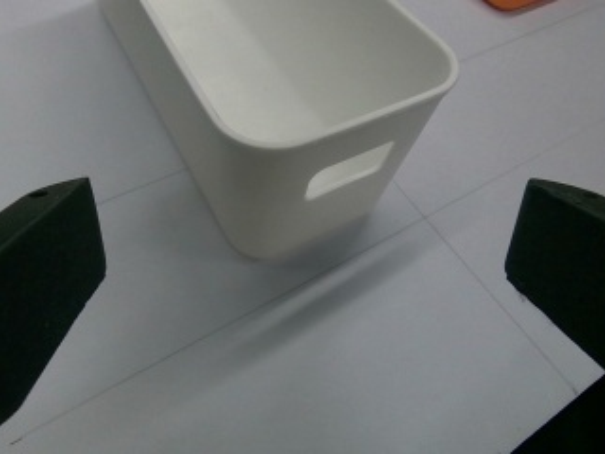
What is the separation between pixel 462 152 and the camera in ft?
0.857

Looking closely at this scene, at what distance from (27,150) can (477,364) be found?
263 mm

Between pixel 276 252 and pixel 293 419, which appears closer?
pixel 293 419

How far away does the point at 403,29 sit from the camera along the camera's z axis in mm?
171

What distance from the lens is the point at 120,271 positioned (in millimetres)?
195

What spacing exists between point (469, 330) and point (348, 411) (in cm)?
7.2

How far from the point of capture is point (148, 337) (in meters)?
0.180

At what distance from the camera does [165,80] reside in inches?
6.78

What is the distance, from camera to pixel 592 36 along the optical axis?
1.122ft

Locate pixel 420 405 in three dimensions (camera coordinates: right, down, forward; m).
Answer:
(0.051, 0.077, 0.180)

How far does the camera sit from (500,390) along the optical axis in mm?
188

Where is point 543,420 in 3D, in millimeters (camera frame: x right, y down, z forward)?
(105, 84, 184)

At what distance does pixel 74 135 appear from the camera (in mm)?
234

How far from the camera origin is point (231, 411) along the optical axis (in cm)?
16.9

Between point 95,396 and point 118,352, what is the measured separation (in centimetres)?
1.9

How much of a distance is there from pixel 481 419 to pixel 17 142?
280mm

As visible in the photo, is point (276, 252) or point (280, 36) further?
point (280, 36)

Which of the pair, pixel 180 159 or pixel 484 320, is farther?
pixel 180 159

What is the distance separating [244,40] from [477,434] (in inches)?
10.71

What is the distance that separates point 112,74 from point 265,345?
205mm

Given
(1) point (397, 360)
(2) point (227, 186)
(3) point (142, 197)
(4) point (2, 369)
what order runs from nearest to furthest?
(4) point (2, 369) < (2) point (227, 186) < (1) point (397, 360) < (3) point (142, 197)

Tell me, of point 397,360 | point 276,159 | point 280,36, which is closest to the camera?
point 276,159

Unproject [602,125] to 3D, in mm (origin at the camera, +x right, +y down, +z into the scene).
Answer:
(203, -69, 289)
